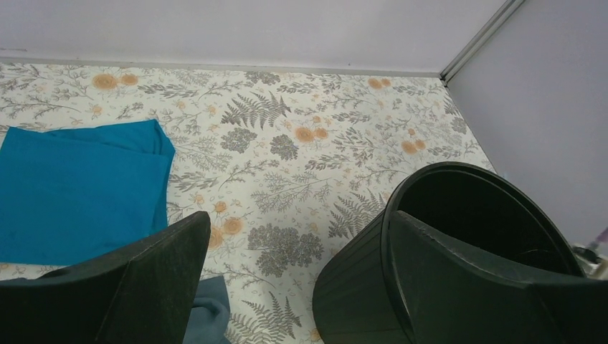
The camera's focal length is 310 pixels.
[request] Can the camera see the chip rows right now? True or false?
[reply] false
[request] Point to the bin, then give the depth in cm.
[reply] [358, 301], 31.9 cm
